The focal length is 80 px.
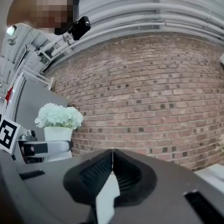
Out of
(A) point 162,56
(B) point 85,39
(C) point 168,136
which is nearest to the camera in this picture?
(C) point 168,136

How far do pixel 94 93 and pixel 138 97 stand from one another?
1.485ft

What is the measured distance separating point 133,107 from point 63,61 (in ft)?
5.578

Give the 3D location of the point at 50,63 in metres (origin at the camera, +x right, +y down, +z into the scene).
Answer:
(-1.545, -1.196, 1.401)

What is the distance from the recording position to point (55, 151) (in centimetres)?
12.6

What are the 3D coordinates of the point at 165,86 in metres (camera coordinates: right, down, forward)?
(0.482, -0.228, 0.583)

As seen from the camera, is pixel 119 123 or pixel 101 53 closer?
pixel 119 123

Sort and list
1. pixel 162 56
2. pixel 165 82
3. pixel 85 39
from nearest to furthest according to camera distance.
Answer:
pixel 165 82
pixel 162 56
pixel 85 39

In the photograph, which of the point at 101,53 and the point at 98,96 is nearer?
the point at 98,96

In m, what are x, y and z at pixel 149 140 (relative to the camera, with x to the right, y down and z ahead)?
(0.291, 0.228, 0.549)

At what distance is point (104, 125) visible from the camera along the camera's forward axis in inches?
27.43

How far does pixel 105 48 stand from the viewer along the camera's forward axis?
934 millimetres

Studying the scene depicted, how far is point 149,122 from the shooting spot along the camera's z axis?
57.6 centimetres

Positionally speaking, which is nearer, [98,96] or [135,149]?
[135,149]

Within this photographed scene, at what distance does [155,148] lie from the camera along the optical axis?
20.45 inches

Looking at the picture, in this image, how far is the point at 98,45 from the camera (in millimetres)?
1017

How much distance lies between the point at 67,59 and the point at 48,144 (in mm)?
1725

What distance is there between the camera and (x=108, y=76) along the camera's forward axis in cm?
79.1

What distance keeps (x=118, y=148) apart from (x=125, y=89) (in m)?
0.533

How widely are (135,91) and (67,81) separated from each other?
0.999 meters

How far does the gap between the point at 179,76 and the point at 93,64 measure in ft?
3.364

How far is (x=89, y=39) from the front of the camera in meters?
0.997

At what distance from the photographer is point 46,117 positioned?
0.466 ft
